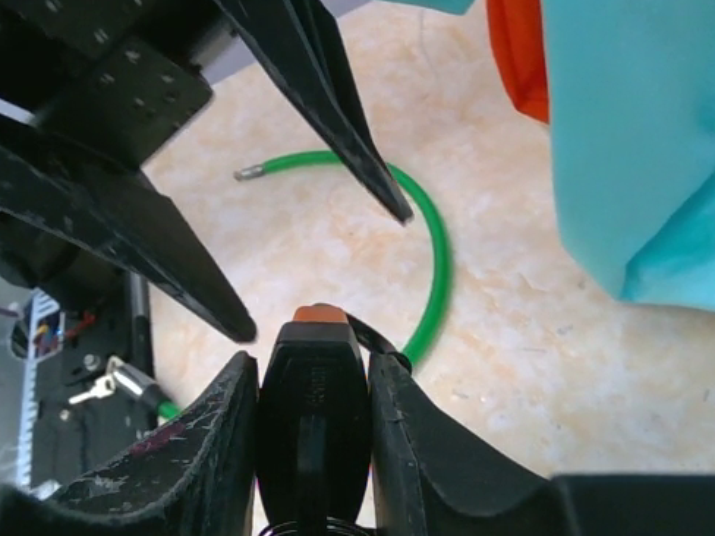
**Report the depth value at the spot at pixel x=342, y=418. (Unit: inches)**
4.9 inches

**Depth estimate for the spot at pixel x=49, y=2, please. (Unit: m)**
0.153 metres

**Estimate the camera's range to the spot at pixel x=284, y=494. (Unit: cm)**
12.7 centimetres

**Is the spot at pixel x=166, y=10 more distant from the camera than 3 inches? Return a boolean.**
true

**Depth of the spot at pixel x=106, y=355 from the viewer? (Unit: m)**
0.555 metres

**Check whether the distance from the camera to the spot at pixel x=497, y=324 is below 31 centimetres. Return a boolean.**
false

